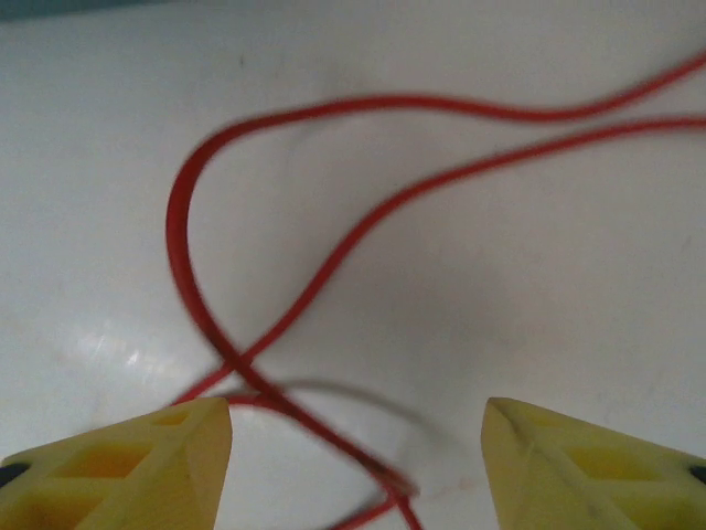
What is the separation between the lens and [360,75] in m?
0.10

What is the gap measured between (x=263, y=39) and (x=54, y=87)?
5.3 centimetres

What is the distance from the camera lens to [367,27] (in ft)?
0.32

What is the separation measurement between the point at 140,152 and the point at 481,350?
100 millimetres

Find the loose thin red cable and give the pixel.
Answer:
(313, 287)

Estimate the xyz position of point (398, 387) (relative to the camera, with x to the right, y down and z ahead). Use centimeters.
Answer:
(1.3, 3.3, 11.7)

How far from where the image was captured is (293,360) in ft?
0.38

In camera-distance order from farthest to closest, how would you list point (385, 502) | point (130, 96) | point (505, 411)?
1. point (385, 502)
2. point (130, 96)
3. point (505, 411)

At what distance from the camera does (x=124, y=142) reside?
0.350 ft

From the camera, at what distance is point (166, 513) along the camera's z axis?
6.5cm

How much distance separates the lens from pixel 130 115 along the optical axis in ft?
0.34

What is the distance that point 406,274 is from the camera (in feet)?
0.36

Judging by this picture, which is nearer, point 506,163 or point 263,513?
point 506,163

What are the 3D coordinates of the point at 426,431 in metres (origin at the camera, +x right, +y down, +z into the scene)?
(0.021, 0.046, 0.119)

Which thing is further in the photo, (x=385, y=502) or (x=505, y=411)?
(x=385, y=502)

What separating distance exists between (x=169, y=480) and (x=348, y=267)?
0.201ft

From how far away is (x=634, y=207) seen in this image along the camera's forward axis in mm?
103

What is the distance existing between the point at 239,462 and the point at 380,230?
0.08 metres
